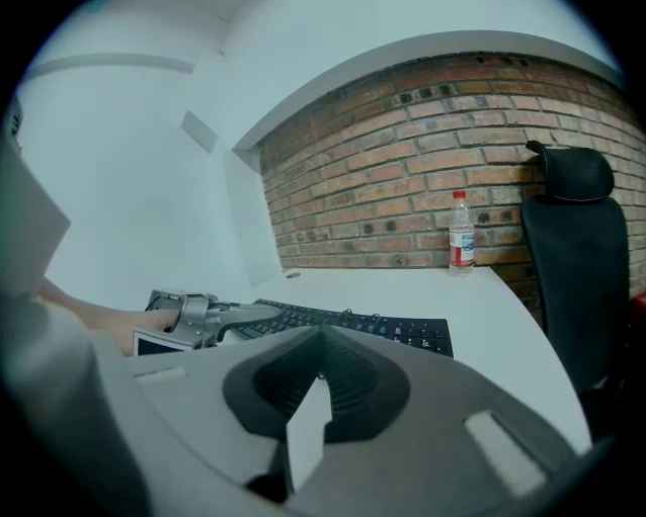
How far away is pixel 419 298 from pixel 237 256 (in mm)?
811

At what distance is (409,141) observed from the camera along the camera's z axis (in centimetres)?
40.0

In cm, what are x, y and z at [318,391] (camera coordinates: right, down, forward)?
(-0.7, 18.7, 17.6)

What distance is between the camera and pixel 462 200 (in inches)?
12.63

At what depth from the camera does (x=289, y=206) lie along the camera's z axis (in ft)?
2.502

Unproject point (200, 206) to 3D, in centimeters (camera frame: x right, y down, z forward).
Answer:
(-66.7, -27.9, 68.1)

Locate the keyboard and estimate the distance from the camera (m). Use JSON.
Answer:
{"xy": [404, 328], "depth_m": 0.225}

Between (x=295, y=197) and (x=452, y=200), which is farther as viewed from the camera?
(x=295, y=197)

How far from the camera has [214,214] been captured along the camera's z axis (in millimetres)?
733

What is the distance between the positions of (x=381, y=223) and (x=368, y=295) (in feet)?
0.923

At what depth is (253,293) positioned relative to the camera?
0.602 m

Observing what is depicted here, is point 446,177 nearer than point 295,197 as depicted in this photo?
Yes

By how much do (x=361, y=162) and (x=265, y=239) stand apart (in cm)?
64.8

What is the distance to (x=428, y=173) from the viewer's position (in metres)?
0.403

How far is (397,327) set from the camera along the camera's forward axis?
0.232m

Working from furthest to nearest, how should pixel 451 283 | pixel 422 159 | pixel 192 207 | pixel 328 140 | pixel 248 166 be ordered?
pixel 248 166
pixel 192 207
pixel 328 140
pixel 422 159
pixel 451 283

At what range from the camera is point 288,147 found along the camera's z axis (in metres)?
0.663

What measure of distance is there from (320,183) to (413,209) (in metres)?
0.396
